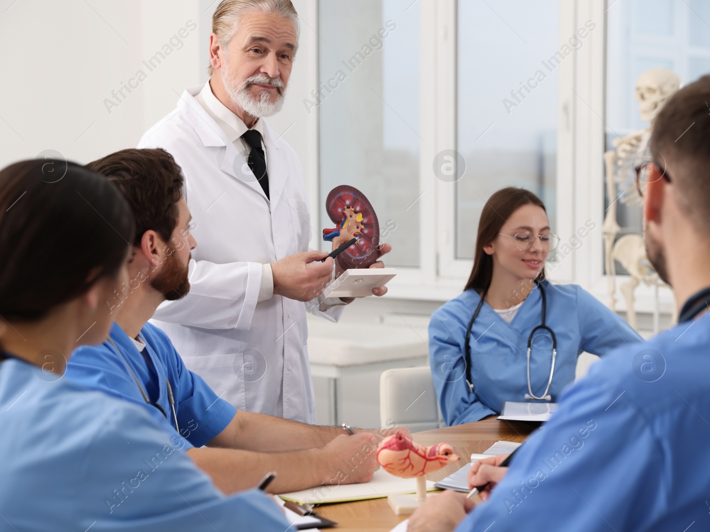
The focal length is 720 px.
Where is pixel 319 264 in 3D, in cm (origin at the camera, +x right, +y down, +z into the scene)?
(-10, -1, 203)

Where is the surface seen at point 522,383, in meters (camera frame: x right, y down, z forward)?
(0.57, 0.40, 2.44)

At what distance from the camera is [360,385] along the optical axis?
4.31 m

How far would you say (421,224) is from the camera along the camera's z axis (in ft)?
14.0

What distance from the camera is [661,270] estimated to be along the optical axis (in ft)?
3.07

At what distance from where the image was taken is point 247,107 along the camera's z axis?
7.35ft

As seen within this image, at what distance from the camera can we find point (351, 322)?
4422mm

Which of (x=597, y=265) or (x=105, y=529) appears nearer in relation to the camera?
(x=105, y=529)

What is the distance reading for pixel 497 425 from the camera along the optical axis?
6.83 feet

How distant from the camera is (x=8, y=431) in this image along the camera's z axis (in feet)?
2.63

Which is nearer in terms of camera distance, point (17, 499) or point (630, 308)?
point (17, 499)

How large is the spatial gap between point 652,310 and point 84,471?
120 inches

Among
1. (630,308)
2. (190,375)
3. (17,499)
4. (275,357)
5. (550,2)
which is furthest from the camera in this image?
(550,2)

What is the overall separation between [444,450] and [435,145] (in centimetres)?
303

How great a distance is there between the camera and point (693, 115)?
871 mm

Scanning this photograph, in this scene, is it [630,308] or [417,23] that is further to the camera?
[417,23]

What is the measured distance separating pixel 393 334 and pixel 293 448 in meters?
2.13

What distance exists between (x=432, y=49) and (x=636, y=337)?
2.24 meters

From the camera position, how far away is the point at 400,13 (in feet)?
14.1

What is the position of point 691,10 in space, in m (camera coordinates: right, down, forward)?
(1.61, -1.22, 3.46)

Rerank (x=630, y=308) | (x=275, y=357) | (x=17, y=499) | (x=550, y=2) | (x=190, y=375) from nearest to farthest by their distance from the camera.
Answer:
(x=17, y=499) → (x=190, y=375) → (x=275, y=357) → (x=630, y=308) → (x=550, y=2)

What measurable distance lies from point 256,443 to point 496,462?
601mm

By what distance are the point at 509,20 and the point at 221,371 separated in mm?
2764
